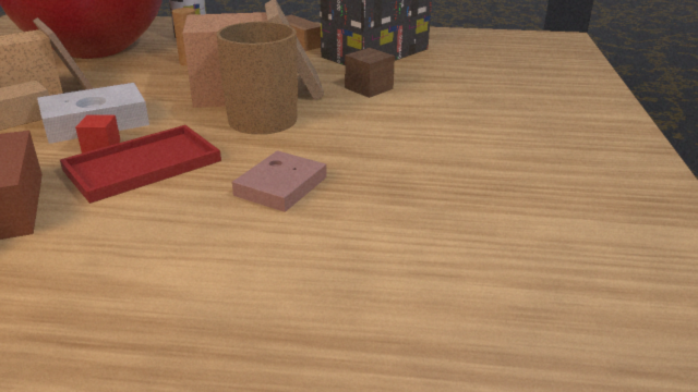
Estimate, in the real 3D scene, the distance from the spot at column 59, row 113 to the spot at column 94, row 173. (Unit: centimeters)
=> 11 centimetres
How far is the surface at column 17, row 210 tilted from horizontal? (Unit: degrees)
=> 90°
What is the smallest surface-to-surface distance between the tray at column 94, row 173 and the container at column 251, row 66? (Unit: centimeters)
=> 5 centimetres
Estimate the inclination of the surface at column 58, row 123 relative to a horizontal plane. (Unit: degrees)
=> 90°
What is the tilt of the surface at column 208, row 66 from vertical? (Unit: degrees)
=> 0°
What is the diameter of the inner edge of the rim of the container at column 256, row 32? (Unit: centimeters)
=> 8 centimetres
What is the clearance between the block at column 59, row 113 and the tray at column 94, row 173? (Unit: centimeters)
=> 5 centimetres
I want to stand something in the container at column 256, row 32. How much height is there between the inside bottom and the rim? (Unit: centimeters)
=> 10 centimetres
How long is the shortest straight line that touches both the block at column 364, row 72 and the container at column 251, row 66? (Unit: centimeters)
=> 10 centimetres
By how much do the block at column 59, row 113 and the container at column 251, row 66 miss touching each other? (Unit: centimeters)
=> 9 centimetres
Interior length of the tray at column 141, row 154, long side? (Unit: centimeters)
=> 12 centimetres
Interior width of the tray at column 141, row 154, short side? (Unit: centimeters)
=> 7 centimetres
